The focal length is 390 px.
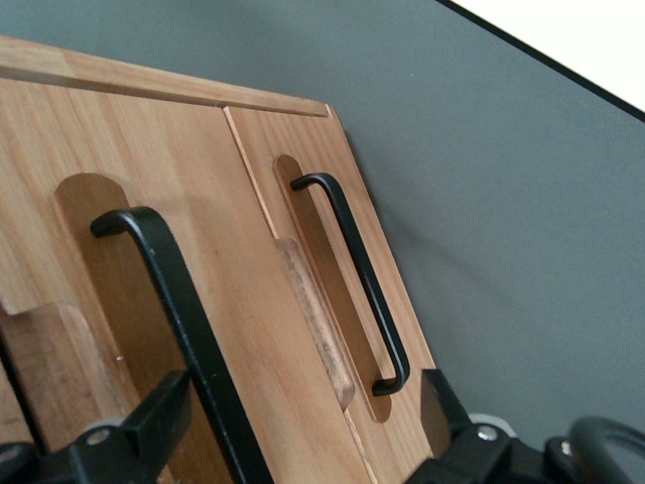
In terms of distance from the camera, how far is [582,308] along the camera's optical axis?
1.071ft

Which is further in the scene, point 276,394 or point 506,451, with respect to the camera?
point 276,394

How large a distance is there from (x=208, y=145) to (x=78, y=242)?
0.098 meters

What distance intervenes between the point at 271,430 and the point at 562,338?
0.905ft

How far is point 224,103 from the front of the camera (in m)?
0.253

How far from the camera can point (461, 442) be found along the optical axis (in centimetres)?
9.2

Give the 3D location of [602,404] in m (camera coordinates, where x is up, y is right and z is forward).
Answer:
(-0.142, 0.240, 0.336)

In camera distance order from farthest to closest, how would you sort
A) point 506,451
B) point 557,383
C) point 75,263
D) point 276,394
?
point 557,383 → point 276,394 → point 75,263 → point 506,451

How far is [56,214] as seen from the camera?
5.78 inches

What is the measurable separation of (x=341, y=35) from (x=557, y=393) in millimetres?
394

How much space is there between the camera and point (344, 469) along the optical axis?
0.233 metres

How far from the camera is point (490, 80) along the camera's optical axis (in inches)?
12.66

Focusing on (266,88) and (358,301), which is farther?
(266,88)

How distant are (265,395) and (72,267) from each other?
0.111 meters

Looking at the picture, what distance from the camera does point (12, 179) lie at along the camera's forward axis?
139 millimetres

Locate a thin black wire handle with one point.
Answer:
(187, 333)

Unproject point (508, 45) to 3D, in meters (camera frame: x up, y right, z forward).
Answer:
(0.159, 0.146, 0.310)

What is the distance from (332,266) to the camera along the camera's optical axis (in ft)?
0.969
